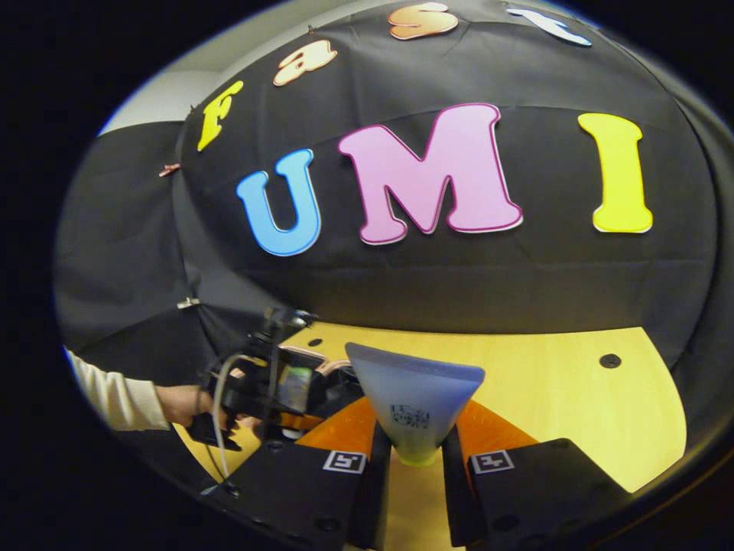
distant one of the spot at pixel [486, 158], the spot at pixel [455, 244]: The spot at pixel [455, 244].
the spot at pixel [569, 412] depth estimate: 252 millimetres.
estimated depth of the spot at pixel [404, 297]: 634 millimetres.
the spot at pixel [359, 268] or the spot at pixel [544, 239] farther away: The spot at pixel [359, 268].
